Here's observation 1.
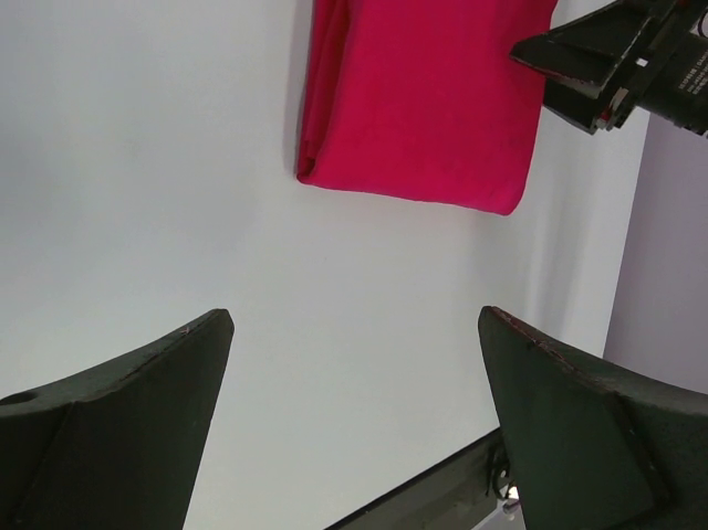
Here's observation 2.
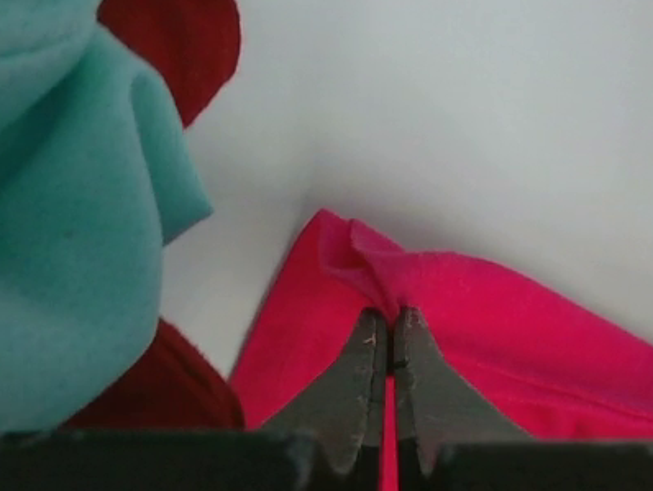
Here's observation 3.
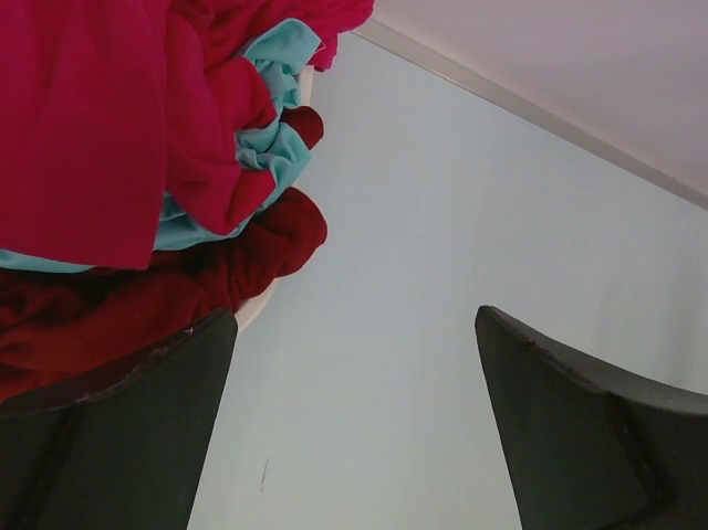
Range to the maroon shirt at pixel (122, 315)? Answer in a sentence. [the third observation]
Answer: As far as I can tell, the maroon shirt at pixel (122, 315) is 0.197 m from the camera.
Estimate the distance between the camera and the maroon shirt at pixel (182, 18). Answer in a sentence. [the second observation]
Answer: The image puts the maroon shirt at pixel (182, 18) at a depth of 0.090 m.
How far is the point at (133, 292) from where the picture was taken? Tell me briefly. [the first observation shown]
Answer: The point at (133, 292) is at a depth of 0.221 m.
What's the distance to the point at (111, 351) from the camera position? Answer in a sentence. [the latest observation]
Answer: The image puts the point at (111, 351) at a depth of 0.194 m.
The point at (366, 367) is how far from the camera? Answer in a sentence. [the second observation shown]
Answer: Relative to the camera, the point at (366, 367) sits at a depth of 0.104 m.
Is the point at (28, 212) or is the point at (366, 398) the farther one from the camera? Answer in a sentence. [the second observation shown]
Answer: In terms of distance to the camera, between the point at (28, 212) and the point at (366, 398) the larger belongs to the point at (366, 398).
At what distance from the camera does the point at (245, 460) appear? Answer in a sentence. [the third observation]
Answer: Seen from the camera, the point at (245, 460) lies at a depth of 0.328 m.
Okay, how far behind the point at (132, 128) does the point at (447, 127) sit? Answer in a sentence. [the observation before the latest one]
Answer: Along the optical axis, the point at (447, 127) is offset behind the point at (132, 128) by 0.148 m.
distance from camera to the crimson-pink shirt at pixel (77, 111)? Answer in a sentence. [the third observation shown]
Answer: The crimson-pink shirt at pixel (77, 111) is at a depth of 0.151 m.
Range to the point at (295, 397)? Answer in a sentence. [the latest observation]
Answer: From the lens, the point at (295, 397) is about 0.346 m away.
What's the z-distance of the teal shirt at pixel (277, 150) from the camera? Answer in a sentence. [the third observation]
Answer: The estimated depth of the teal shirt at pixel (277, 150) from the camera is 0.246 m.
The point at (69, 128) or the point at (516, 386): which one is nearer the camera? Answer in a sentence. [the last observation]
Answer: The nearer to the camera, of the point at (69, 128) and the point at (516, 386), is the point at (516, 386).
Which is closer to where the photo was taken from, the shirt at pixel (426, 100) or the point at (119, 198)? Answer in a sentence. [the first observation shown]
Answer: Between the shirt at pixel (426, 100) and the point at (119, 198), the one closer to the camera is the point at (119, 198).
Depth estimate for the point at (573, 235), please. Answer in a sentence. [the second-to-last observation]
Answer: The camera sees the point at (573, 235) at a depth of 0.245 m.
